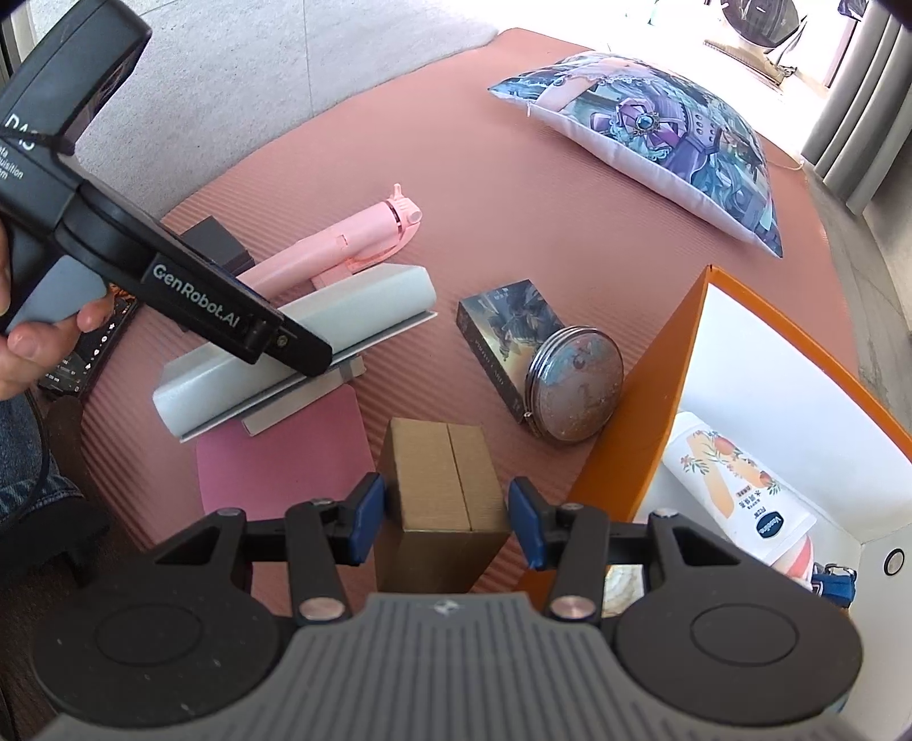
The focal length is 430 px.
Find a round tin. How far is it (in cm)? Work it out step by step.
Location: (574, 377)
Edge pixels: (563, 443), (583, 326)
Size in the image = √((583 − 563)² + (443 − 326)²) = 119 px
Real size ≈ 6.9 cm
Depth = focal length × real size / size in the image = 430 × 6.9 / 119 = 24.9 cm
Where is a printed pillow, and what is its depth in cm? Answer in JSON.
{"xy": [644, 119], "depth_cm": 33.8}
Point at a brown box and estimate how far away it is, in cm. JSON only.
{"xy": [444, 528], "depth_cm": 13.1}
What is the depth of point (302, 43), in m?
0.359
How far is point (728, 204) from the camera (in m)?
0.331
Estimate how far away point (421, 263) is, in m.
0.323
